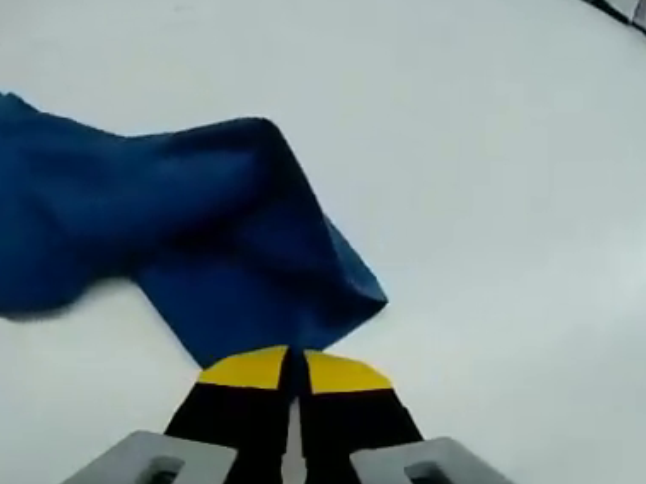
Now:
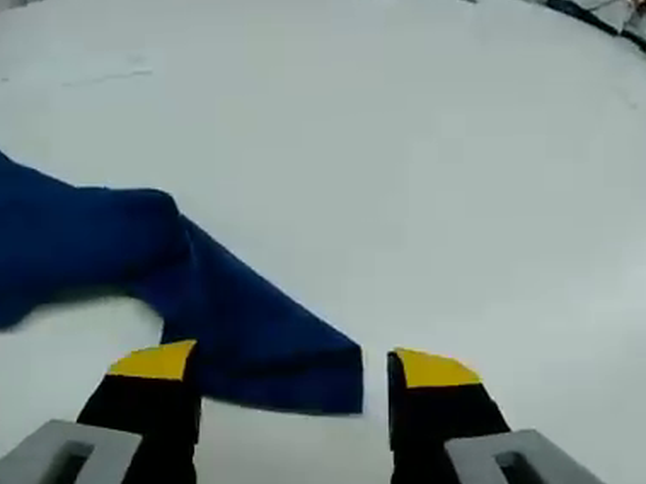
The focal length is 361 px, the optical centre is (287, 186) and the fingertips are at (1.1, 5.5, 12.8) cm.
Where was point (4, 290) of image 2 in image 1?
[32, 269]
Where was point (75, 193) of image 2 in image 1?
[123, 144]
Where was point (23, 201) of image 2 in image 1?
[52, 158]
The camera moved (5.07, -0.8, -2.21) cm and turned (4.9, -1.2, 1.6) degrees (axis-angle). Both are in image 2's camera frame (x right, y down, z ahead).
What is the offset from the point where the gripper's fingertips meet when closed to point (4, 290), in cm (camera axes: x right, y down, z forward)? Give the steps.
Same point in image 1: (32, 269)
Lens distortion: too large to triangulate
Depth by eye ≈ 14.4 cm
Right of the camera ≈ -15.3 cm
Down from the camera ≈ 5.6 cm
Offset = (right, down, depth) - fingertips = (-15.3, 5.6, 14.4) - (1.1, 5.5, 12.8) = (-16.4, 0.1, 1.6) cm
Between the fingers? no
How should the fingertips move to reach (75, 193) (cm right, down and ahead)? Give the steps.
Same point in image 1: (123, 144)
Lens distortion: too large to triangulate
Depth by eye ≈ 19.0 cm
Right of the camera ≈ -12.7 cm
Down from the camera ≈ 0.4 cm
Offset = (right, down, depth) - fingertips = (-12.7, 0.4, 19.0) - (1.1, 5.5, 12.8) = (-13.8, -5.1, 6.2) cm
Between the fingers? no
